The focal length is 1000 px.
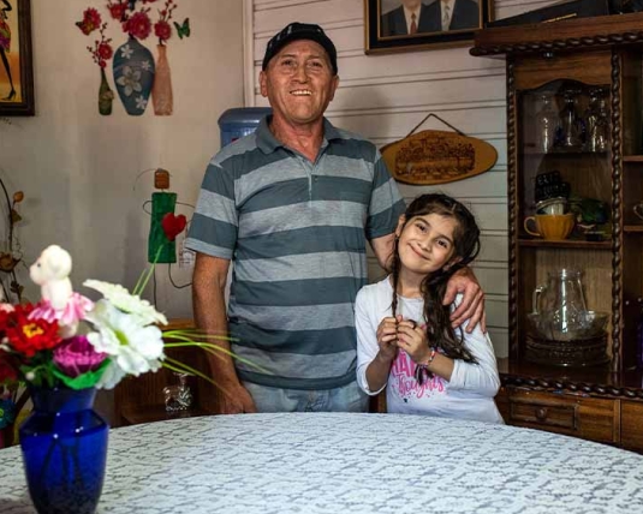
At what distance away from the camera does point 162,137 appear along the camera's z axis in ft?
14.2

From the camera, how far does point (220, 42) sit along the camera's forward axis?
461cm

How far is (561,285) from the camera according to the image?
3.47 m

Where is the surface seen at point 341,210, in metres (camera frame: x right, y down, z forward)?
(0.06, -0.13, 2.71)

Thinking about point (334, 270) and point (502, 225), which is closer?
point (334, 270)

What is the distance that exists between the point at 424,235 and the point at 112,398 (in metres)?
2.07

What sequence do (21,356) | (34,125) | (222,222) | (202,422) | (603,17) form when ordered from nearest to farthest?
(21,356) → (202,422) → (222,222) → (603,17) → (34,125)

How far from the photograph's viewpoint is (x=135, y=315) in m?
1.49

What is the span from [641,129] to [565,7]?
0.50 m

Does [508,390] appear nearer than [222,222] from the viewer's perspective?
No

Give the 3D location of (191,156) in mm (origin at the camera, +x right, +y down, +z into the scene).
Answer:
(-585, -453, 4473)

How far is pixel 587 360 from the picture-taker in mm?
3428

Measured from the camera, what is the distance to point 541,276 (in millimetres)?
3664

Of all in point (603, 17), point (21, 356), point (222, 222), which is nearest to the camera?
point (21, 356)

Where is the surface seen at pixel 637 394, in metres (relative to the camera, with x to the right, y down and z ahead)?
(0.98, 0.43, 3.13)

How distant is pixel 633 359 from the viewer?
3428 millimetres

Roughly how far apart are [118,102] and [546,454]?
2.74m

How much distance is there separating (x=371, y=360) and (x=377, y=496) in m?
0.81

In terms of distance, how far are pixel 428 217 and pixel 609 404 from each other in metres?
1.16

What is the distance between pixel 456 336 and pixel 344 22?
7.81 ft

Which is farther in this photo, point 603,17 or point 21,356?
point 603,17

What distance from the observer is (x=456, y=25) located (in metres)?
4.04

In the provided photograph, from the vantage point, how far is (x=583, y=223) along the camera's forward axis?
3462 millimetres
